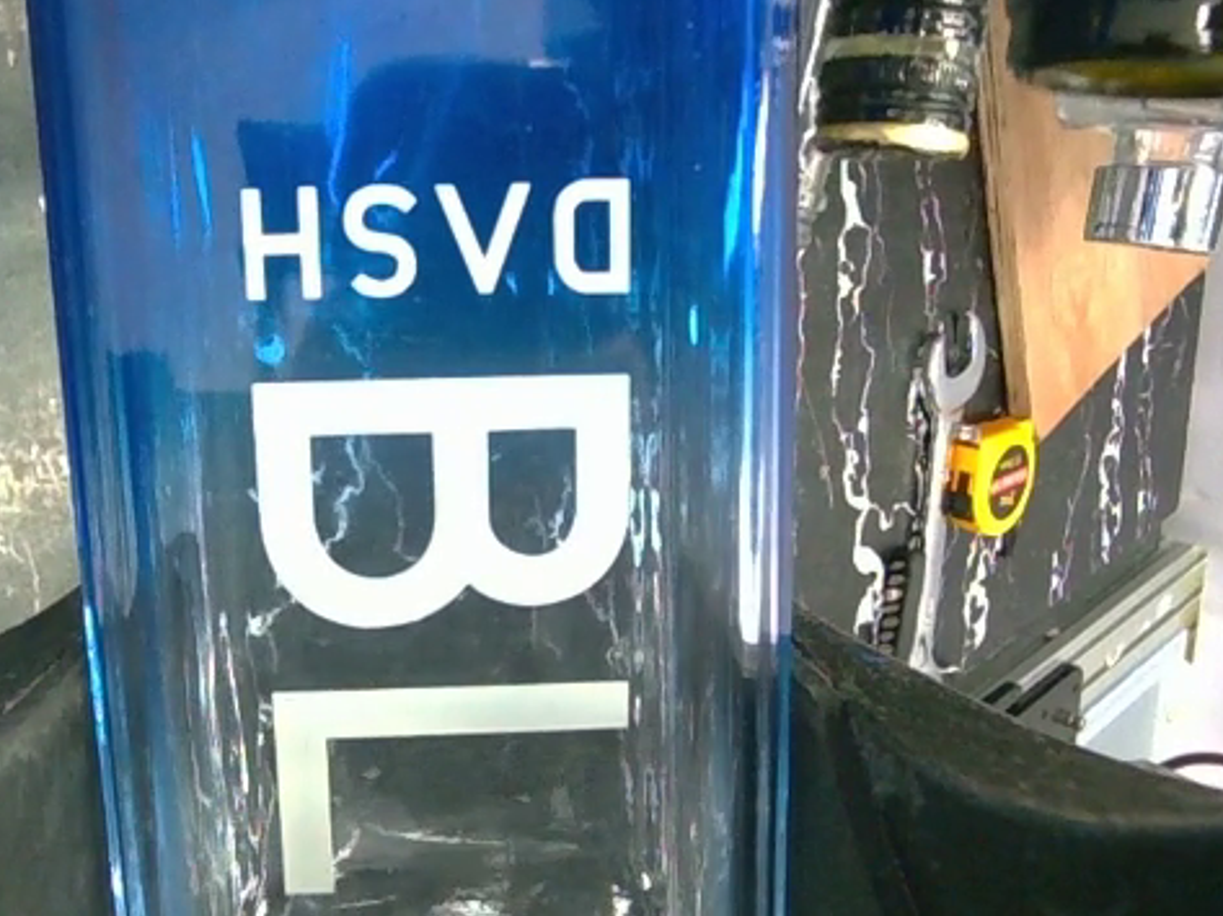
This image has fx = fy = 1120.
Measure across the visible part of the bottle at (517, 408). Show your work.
Physical size: about 5.8 cm
Edges: (65, 408), (789, 408)
Size in the image = 789 - 65 = 724 px
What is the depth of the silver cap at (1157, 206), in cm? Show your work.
Physical size: about 2.2 cm
Edges: (1152, 246), (1163, 164)
Size in the image = sqrt((1163 - 1152)^2 + (246 - 164)^2) = 83 px
Depth = focal length * physical size / size in the image = 1120 * 2.2 / 83 = 29.7 cm
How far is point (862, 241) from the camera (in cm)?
47.5
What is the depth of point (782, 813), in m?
0.10
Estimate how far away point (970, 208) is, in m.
0.53
